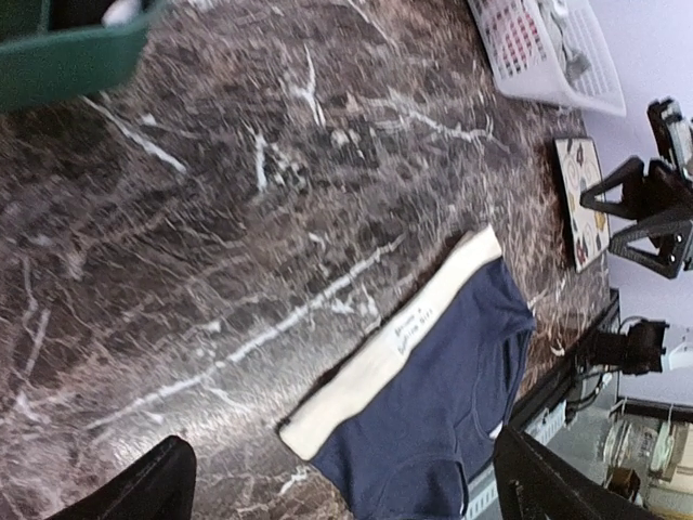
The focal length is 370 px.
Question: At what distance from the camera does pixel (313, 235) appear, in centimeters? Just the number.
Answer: 26.7

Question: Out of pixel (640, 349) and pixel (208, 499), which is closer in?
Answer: pixel (208, 499)

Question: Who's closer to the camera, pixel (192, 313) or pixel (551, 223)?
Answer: pixel (192, 313)

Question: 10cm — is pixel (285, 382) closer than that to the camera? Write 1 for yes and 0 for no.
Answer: 0

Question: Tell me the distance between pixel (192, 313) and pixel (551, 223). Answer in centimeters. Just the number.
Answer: 47.9

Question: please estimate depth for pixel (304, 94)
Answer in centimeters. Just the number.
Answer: 26.5

